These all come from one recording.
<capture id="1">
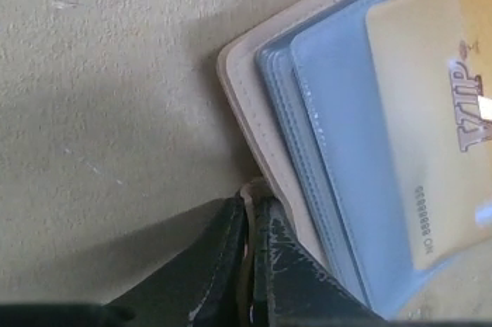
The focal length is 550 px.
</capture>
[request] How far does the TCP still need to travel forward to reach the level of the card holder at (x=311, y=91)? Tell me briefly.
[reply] Approx. 1.1 centimeters.
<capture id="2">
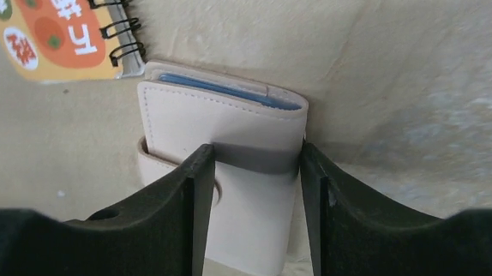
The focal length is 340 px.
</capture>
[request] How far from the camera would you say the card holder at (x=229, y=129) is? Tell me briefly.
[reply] It's roughly 14.3 centimeters from the lens.
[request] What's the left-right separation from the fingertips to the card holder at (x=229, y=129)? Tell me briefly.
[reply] Probably 1.2 centimeters left.
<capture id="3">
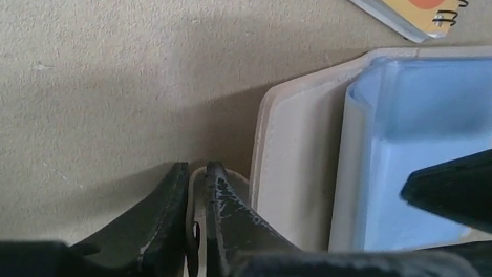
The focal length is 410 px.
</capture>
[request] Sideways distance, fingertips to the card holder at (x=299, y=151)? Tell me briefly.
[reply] Roughly 4.2 centimeters right for the card holder at (x=299, y=151).
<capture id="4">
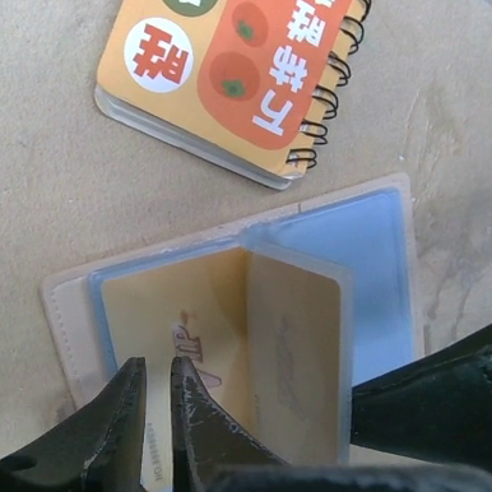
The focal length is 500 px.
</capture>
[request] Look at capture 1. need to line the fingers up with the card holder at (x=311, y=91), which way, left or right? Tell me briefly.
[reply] Should be right.
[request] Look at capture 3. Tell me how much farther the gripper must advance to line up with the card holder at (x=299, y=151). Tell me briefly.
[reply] Approximately 1.9 centimeters.
